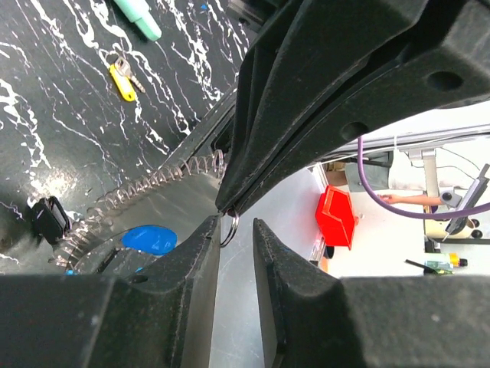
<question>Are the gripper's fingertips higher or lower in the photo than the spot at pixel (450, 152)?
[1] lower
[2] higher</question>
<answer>1</answer>
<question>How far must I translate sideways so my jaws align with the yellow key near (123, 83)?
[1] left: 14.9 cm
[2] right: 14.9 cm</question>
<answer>1</answer>
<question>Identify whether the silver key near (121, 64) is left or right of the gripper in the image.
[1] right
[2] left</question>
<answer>2</answer>
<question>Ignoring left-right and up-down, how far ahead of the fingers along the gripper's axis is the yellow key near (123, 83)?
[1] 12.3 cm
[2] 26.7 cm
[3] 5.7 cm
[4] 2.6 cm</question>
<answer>2</answer>
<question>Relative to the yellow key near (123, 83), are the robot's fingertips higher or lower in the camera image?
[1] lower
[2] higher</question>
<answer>1</answer>
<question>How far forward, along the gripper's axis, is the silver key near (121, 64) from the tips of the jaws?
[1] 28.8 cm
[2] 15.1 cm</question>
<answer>1</answer>
